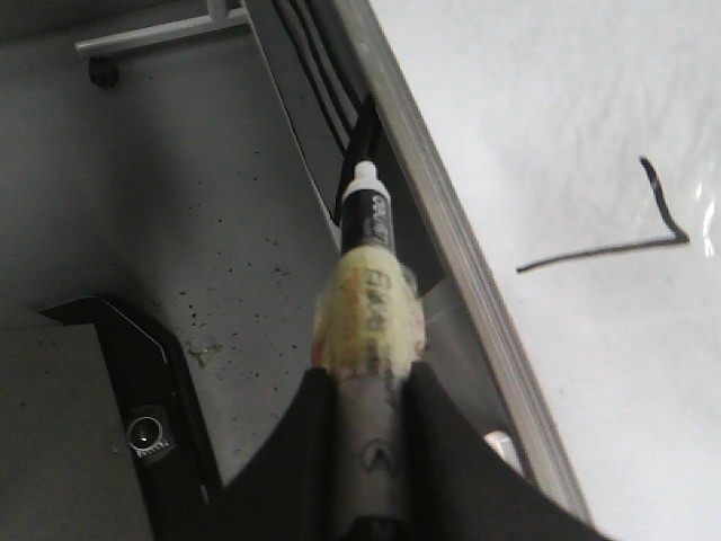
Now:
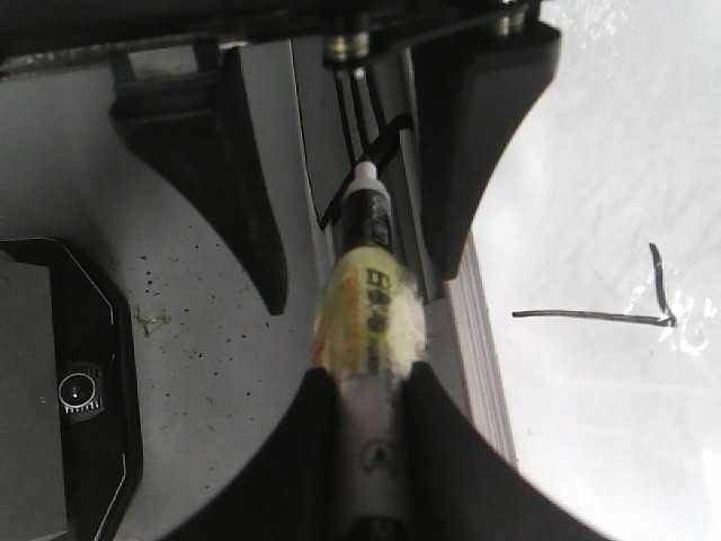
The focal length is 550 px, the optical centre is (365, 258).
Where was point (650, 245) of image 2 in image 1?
[641, 159]
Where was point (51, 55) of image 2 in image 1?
moved
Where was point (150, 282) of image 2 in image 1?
[194, 315]
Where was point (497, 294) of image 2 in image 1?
[497, 252]
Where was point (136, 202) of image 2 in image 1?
[163, 241]
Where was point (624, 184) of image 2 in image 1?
[599, 100]
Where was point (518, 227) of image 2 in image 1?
[499, 175]
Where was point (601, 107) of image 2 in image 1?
[555, 23]
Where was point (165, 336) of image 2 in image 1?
[219, 364]
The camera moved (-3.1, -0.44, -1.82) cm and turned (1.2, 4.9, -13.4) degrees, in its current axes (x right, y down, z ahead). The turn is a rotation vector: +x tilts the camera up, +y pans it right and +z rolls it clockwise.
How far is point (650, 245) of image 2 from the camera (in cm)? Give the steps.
Match in image 1: (641, 159)
Lens distortion: small
Without the rotation = (641, 159) rotated by (-1.2, -4.9, 13.4) degrees = (597, 233)
Disparity in x = 597 - 650 = -53 px
Pixels from centre = 597 - 365 = 232 px
Depth = (focal length * move right - pixels from centre * move ahead) / disparity = (550 * (-3.1) - 232 * (-1.82)) / (-53) = (-1705 - (-422.24)) / (-53) = -1282.76 / (-53) = 24.2 cm
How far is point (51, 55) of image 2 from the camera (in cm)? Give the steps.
Match in image 1: it moved, so can't triangulate
Depth: about 10.9 cm
